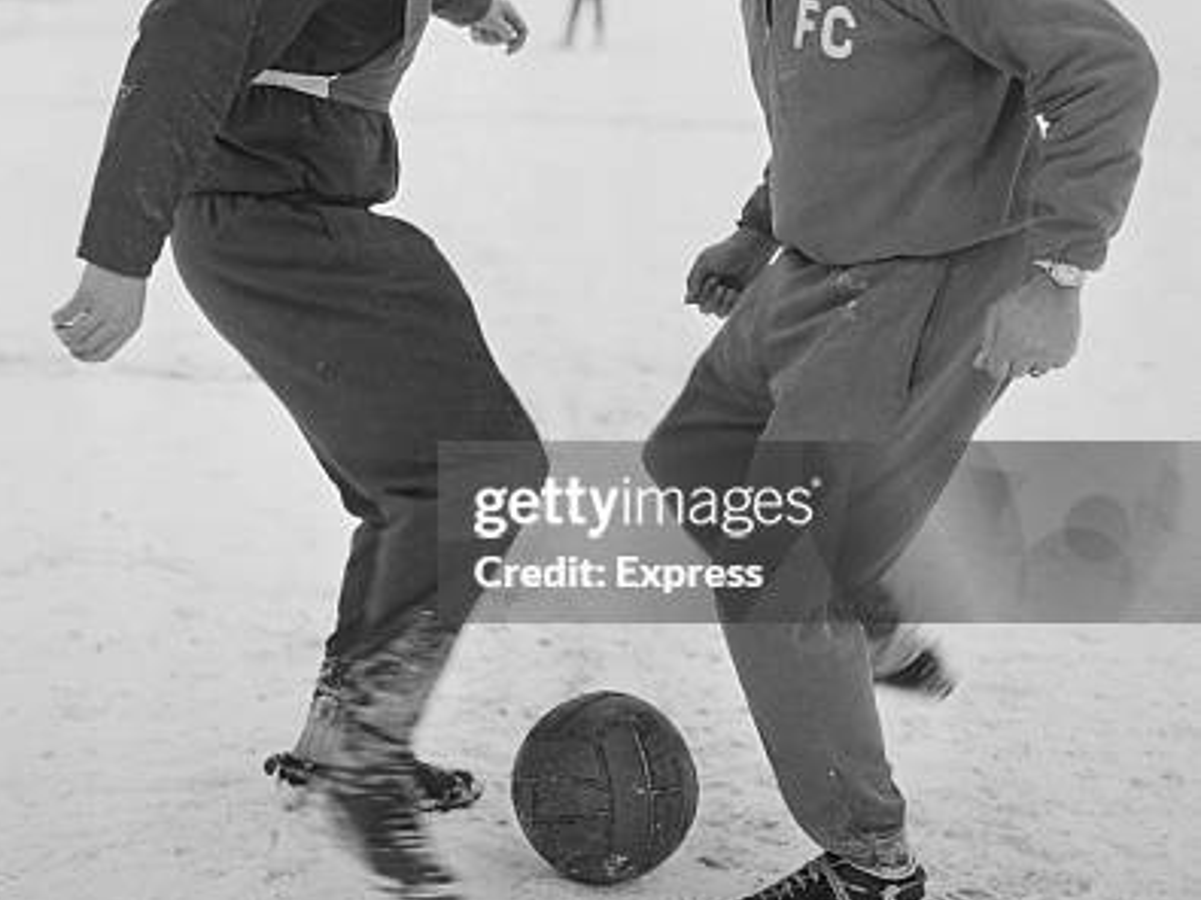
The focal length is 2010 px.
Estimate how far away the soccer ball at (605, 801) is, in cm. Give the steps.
Edges: (605, 691), (605, 887)
Physical span ≈ 27.3 cm
Span in pixels = 887 − 691 = 196 px
Depth = focal length × physical span ÷ span in pixels = 2010 × 27.3 ÷ 196 = 280.0 cm
